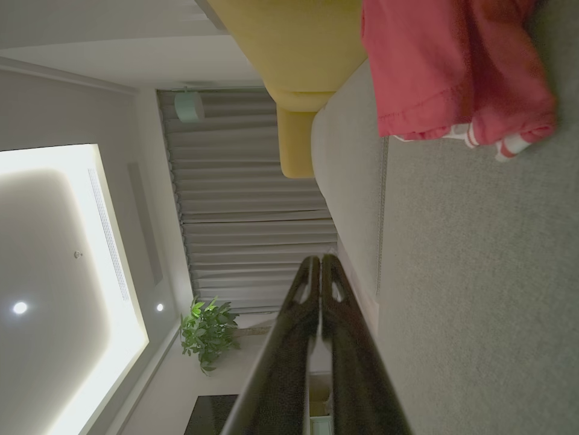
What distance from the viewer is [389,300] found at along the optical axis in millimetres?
354

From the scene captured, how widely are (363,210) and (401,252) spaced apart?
0.345m

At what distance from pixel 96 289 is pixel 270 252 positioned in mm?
1960

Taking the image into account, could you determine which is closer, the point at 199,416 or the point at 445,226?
the point at 445,226

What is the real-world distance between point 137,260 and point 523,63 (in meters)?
3.881

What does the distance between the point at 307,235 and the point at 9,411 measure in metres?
3.137

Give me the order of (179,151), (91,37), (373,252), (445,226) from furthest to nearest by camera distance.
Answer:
1. (179,151)
2. (91,37)
3. (373,252)
4. (445,226)

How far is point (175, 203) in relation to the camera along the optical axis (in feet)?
12.797

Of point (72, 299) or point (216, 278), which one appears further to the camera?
point (216, 278)

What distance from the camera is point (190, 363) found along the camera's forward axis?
342.8 centimetres

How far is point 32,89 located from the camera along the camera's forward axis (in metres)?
2.282

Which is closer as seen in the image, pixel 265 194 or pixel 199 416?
pixel 199 416

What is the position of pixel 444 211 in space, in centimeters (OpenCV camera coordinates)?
(11.4, -0.5, 21.1)

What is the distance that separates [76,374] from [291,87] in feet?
9.998

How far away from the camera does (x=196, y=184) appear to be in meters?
3.883

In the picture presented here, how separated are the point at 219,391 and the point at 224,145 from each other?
2751 millimetres

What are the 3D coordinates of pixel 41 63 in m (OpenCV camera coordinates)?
(-1.621, -1.009, 2.105)

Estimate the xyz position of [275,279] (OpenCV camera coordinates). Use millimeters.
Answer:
(-188, 873, 4169)

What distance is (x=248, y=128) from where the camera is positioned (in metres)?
3.684

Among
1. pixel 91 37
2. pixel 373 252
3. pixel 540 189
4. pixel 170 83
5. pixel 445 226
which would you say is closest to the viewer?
pixel 540 189

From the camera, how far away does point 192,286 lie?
424.8 cm

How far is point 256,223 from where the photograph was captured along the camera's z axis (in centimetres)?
397.4

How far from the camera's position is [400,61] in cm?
18.5
